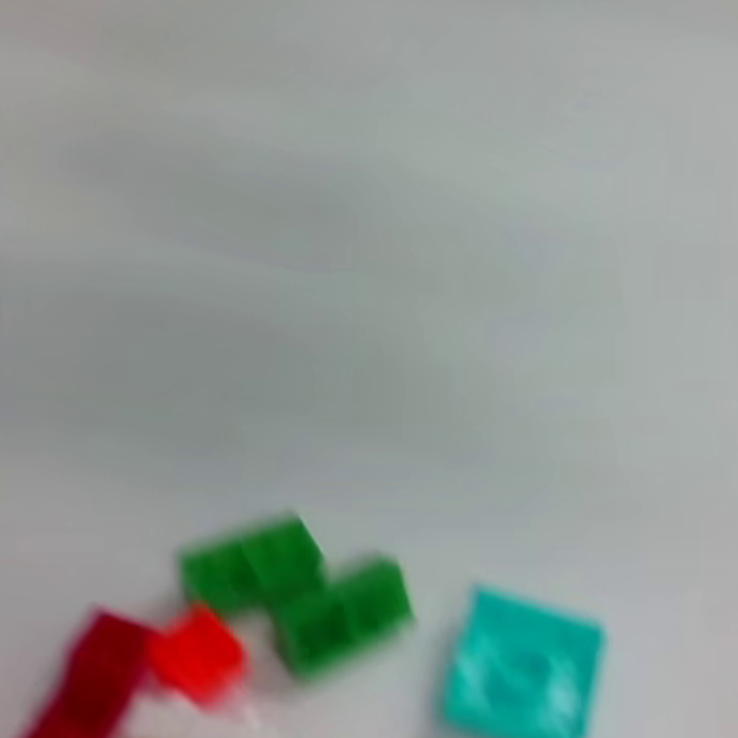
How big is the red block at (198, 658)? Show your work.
True size ≈ 1.8 cm
Edge pixels: (172, 628), (226, 690)
Size in the image = √((226 - 172)² + (690 - 628)²) = 82 px
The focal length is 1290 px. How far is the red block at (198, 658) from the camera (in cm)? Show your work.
Distance = focal length · true size / size in the image = 1290 · 1.8 / 82 = 28.3 cm
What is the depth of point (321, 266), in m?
0.401
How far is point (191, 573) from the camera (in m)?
0.302
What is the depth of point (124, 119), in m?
0.450
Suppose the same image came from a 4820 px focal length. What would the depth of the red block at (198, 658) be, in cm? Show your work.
Distance = focal length · true size / size in the image = 4820 · 1.8 / 82 = 105.8 cm
